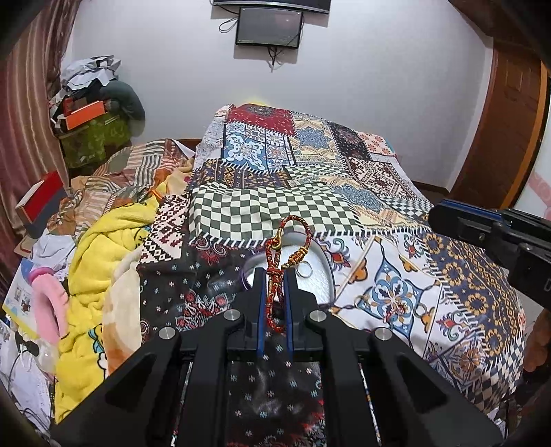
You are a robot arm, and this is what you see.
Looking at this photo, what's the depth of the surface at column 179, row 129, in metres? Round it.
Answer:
I'd estimate 1.37 metres.
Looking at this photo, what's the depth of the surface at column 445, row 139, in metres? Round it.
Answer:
I'd estimate 1.45 metres.
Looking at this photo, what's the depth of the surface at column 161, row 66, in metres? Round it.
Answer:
I'd estimate 1.01 metres.
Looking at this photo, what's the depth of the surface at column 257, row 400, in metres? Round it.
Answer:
I'd estimate 0.13 metres.
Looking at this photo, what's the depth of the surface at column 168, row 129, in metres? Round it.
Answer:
I'd estimate 1.36 metres.
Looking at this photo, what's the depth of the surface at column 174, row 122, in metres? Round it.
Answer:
I'd estimate 1.33 metres.
